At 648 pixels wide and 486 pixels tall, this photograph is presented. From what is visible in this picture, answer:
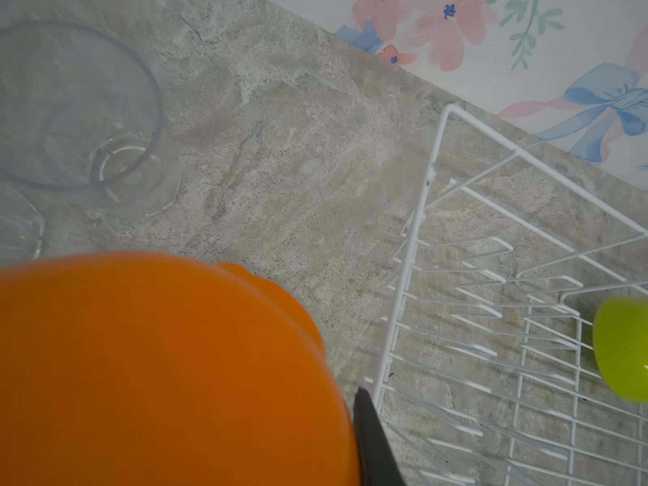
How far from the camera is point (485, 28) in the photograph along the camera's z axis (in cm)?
27.8

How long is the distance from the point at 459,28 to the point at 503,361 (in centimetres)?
33.3

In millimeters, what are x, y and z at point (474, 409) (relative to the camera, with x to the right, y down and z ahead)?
(155, 161, 272)

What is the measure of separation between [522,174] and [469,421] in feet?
0.930

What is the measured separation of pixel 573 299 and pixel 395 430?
286mm

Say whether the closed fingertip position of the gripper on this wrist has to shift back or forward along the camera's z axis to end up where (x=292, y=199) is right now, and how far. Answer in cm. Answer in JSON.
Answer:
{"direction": "forward", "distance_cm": 16.3}

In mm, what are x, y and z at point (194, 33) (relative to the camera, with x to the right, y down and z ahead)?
(-118, -179, 256)

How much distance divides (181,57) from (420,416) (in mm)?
381

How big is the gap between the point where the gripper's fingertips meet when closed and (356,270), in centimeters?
17.3

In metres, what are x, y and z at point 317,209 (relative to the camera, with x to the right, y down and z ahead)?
(-0.006, -0.029, 0.260)

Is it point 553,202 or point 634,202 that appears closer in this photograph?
point 553,202

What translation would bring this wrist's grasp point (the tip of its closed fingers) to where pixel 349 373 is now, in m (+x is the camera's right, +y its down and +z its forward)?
(0.021, 0.058, 0.150)

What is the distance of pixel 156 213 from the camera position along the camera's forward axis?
0.223 m

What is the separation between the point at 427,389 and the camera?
0.262 m

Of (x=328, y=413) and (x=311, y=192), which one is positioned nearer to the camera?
(x=328, y=413)

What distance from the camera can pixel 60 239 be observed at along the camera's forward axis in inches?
8.01

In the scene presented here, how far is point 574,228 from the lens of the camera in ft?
1.167

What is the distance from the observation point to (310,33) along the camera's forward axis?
29.0 cm

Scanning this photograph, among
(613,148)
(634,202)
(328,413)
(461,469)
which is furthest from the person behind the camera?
(634,202)

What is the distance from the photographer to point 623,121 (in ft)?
1.098

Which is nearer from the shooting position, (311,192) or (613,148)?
(311,192)

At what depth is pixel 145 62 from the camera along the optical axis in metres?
0.241

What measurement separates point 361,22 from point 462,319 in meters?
0.319

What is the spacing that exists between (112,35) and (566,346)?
0.556 m

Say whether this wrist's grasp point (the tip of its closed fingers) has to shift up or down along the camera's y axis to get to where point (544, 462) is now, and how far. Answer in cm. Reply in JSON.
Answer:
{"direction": "down", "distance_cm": 17.2}

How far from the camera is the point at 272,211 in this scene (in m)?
0.249

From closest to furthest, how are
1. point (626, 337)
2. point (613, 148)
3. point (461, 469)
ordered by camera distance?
point (461, 469)
point (626, 337)
point (613, 148)
